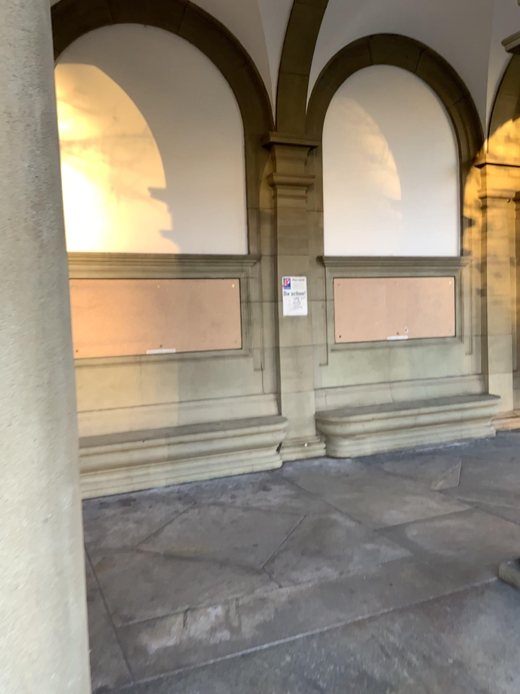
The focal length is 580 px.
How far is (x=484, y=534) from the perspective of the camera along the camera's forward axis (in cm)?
407

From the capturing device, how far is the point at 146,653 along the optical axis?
2785 mm

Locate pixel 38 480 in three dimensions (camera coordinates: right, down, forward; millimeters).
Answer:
(-505, 321, 1323)

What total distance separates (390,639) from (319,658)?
39 cm

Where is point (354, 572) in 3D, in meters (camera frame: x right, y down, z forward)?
(0.59, 1.44, 3.58)

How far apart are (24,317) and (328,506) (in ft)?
12.9

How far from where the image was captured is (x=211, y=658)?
273 centimetres

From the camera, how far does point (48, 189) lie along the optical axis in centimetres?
135

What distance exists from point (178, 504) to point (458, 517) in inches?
89.6

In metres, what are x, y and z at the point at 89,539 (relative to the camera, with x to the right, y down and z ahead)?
(-1.21, 1.43, 4.14)

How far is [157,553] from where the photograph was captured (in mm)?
3924

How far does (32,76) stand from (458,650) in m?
2.91

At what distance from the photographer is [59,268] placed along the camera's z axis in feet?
4.48

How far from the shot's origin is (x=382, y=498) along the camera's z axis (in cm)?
495

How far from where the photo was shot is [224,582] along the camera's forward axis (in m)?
3.48

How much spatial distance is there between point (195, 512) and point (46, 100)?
3.93 m

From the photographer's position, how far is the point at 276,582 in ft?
11.4

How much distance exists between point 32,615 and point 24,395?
0.50 meters
